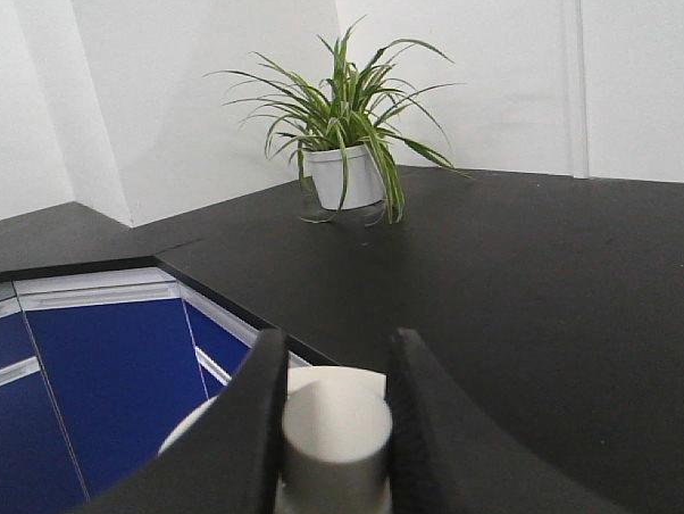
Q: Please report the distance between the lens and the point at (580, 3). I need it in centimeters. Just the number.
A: 101.7
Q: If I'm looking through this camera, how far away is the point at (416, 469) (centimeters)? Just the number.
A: 8.1
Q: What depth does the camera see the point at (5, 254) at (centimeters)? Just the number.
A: 132.5
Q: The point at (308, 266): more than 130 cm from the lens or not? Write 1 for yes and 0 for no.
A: 0
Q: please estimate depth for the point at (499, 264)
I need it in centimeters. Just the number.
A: 76.7
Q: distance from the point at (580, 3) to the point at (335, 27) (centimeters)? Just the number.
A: 75.3
